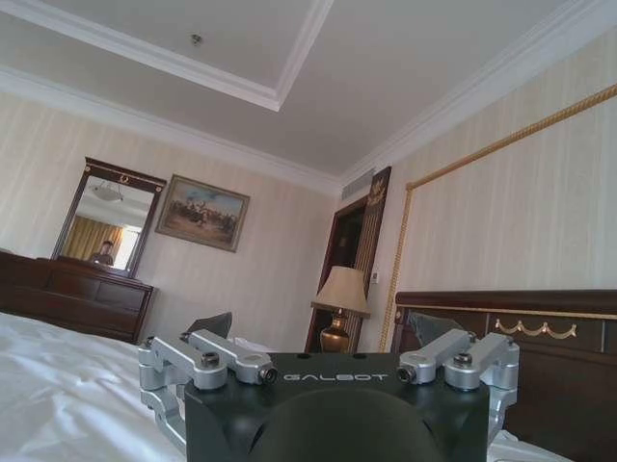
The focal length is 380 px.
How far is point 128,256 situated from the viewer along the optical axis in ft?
11.449

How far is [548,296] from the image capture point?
1350mm

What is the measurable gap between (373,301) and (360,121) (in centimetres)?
141.5

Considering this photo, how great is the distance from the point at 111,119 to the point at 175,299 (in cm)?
185.9

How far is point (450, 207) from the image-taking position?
7.123 feet

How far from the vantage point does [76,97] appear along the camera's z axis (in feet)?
11.710

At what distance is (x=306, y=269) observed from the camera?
3.996m

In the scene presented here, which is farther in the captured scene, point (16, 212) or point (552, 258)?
point (16, 212)

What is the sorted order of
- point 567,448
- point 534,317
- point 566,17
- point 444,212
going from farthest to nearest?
1. point 444,212
2. point 566,17
3. point 534,317
4. point 567,448

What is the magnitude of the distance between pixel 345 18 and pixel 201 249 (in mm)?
2475

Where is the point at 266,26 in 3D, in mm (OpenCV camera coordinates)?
(-238, -1318, 2386)

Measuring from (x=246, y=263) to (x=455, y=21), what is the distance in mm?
2726

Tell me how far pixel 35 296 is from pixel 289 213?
2343 mm

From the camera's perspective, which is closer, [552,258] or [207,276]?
[552,258]

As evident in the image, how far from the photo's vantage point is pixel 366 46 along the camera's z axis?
7.240 ft

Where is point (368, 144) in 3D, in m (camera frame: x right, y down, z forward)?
(0.572, -0.785, 3.345)

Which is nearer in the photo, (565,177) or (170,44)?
(565,177)

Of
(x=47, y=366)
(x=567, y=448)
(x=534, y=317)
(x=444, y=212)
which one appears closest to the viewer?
(x=47, y=366)

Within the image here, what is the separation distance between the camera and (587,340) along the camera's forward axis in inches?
47.18

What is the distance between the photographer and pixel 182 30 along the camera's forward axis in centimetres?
258.4

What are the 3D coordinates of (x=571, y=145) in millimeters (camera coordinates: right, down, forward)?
(1082, -355, 1515)

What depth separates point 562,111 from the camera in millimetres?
1599

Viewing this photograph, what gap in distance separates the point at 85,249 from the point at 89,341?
7.443 feet
